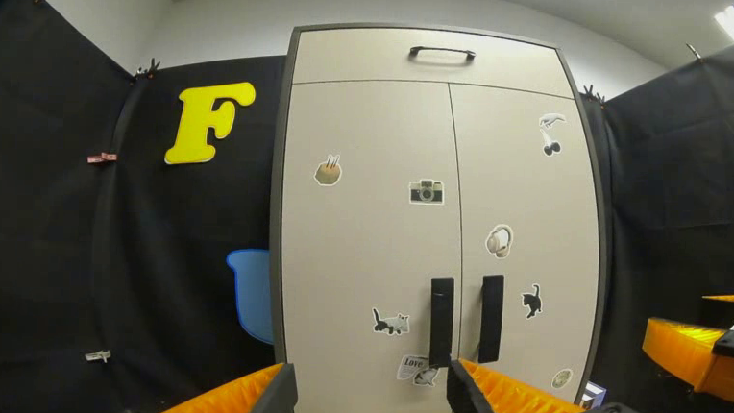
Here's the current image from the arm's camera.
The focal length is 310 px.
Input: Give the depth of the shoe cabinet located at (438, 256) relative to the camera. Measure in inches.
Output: It's about 16.2 in away.
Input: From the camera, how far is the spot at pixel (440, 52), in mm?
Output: It's roughly 469 mm from the lens.
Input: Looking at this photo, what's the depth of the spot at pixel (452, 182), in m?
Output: Looks like 0.428 m.
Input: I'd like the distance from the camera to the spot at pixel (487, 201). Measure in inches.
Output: 16.7 in from the camera.
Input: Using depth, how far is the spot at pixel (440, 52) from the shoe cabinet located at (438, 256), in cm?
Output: Close to 38.8 cm.
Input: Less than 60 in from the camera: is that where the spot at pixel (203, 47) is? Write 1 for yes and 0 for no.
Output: 1
